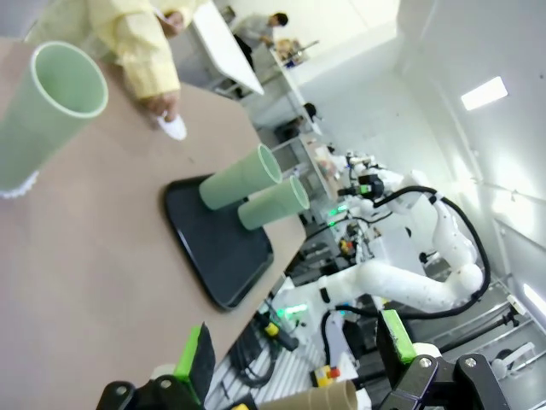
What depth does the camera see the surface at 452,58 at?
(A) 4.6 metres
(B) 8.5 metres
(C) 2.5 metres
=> C
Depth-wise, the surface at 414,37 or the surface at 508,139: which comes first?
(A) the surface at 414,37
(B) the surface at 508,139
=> B
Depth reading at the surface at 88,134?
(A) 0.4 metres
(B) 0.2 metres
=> A
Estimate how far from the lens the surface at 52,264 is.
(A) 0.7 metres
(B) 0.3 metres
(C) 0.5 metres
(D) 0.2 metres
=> B
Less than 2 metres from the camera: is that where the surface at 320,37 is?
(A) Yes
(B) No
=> B
